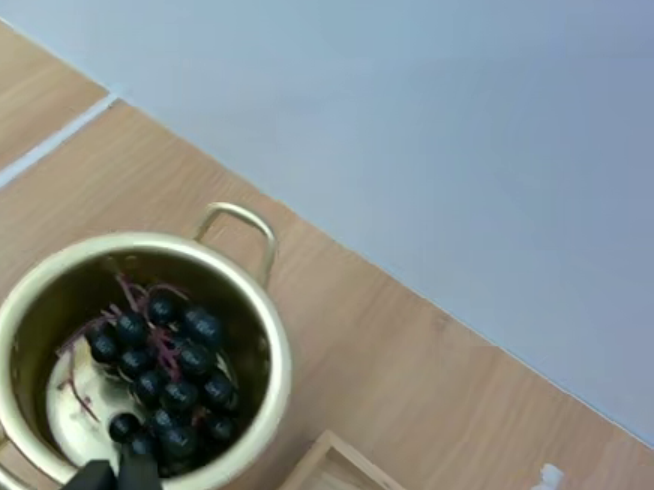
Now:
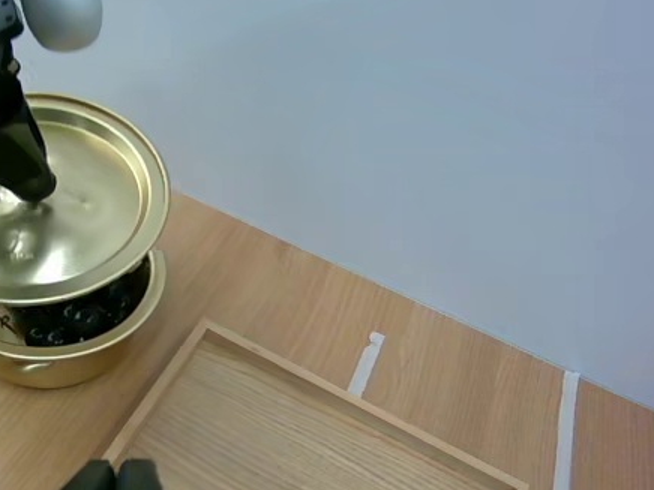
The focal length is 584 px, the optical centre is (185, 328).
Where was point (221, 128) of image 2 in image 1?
[388, 170]
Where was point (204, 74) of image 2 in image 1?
[379, 101]
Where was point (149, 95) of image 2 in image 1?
[299, 113]
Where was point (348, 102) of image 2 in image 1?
[590, 176]
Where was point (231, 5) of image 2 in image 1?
[439, 18]
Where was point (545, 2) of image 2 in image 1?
out of view
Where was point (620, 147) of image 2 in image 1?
out of view
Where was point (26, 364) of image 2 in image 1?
out of view
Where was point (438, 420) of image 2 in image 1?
out of view
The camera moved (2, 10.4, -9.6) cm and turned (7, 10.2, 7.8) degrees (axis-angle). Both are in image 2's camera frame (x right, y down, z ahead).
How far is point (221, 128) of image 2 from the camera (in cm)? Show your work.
Same point in image 1: (388, 170)
Lens distortion: small
Without the rotation = (388, 170) rotated by (-7, -10.2, -7.8) degrees = (257, 232)
Shift in y = 232 - 128 = 104 px
Pixels from centre = 232 - 328 = -96 px
Depth = (focal length * move down - pixels from centre * move ahead) / shift = (584 * 10.4 - (-96) * (-9.6)) / 104 = (6073.6 - 921.6) / 104 = 5152 / 104 = 49.5 cm
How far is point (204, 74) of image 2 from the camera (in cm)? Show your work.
Same point in image 1: (379, 101)
Lens distortion: small
Without the rotation = (379, 101) rotated by (-7, -10.2, -7.8) degrees = (239, 171)
Shift in y = 171 - 74 = 97 px
Pixels from centre = 171 - 328 = -157 px
Depth = (focal length * move down - pixels from centre * move ahead) / shift = (584 * 10.4 - (-157) * (-9.6)) / 97 = (6073.6 - 1507.2) / 97 = 4566.4 / 97 = 47.1 cm
